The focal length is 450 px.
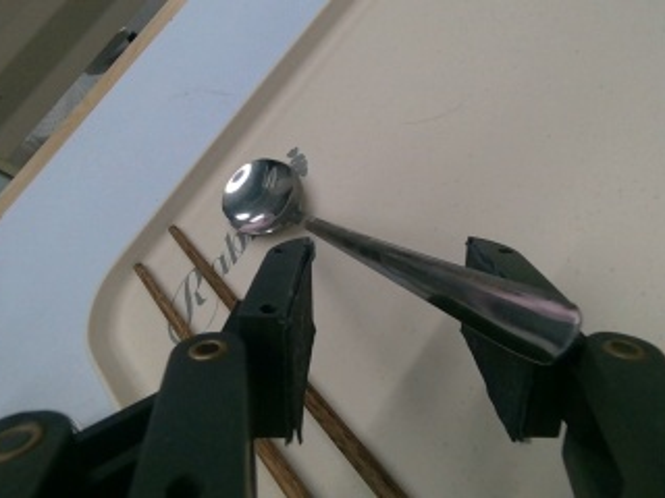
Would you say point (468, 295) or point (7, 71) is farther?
point (7, 71)

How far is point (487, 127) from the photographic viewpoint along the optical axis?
169 mm

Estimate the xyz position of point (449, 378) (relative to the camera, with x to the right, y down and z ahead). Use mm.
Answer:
(35, 39, 135)

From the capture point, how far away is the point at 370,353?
15.1 centimetres

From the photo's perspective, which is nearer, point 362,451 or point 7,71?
point 362,451

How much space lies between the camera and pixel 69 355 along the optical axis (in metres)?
0.23

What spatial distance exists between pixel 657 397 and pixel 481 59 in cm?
16.1

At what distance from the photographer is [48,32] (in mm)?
1154

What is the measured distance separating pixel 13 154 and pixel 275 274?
56.25 inches

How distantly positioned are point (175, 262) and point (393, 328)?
119 millimetres

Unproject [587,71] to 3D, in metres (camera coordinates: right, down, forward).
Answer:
(0.092, -0.064, 0.159)

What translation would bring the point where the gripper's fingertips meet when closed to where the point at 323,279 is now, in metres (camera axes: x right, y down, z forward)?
(-0.016, 0.004, 0.060)

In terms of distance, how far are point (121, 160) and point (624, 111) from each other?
0.28m

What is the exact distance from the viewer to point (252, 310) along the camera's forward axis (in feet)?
0.26

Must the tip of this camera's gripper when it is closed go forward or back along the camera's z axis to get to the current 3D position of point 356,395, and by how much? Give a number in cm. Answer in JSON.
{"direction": "forward", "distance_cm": 3.4}

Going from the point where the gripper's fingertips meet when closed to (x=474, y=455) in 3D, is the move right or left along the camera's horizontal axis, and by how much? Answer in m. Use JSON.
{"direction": "right", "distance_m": 0.027}

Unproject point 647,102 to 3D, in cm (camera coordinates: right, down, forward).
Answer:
(10.3, -4.8, 14.3)

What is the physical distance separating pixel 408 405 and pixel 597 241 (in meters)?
0.07

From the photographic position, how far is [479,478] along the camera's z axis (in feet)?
0.39

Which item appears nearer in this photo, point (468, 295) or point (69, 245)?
point (468, 295)

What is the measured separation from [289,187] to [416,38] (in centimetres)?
9.5

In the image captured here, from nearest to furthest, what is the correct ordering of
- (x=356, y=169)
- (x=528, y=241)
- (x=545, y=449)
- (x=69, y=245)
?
1. (x=545, y=449)
2. (x=528, y=241)
3. (x=356, y=169)
4. (x=69, y=245)

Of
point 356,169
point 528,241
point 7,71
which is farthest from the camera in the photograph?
point 7,71

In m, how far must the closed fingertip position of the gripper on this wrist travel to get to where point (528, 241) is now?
0.06

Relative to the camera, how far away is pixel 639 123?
142 millimetres

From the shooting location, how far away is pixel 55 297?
261mm

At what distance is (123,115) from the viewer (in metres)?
0.32
